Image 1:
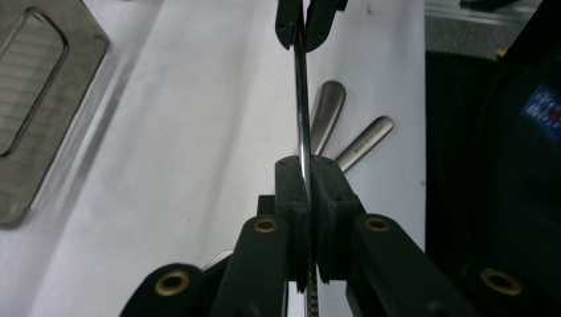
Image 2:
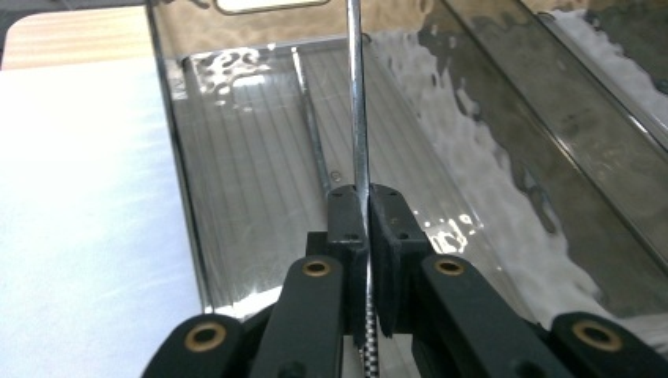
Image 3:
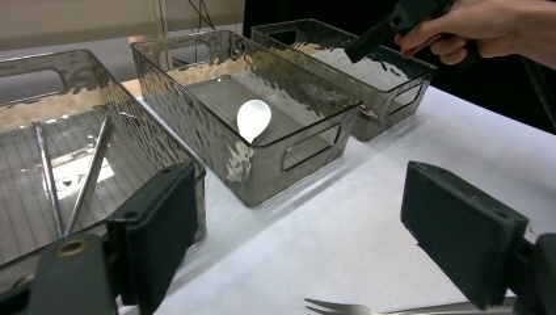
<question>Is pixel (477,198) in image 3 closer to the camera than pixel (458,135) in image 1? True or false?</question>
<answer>True</answer>
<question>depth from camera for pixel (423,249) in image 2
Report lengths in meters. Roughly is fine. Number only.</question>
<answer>0.08</answer>
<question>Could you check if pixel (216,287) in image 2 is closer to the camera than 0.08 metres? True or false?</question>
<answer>False</answer>
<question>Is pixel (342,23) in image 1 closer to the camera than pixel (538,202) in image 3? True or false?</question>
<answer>True</answer>
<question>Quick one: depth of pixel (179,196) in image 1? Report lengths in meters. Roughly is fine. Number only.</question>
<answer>0.18</answer>
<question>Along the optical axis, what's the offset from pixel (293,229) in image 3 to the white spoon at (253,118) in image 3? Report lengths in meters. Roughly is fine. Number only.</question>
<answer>0.10</answer>
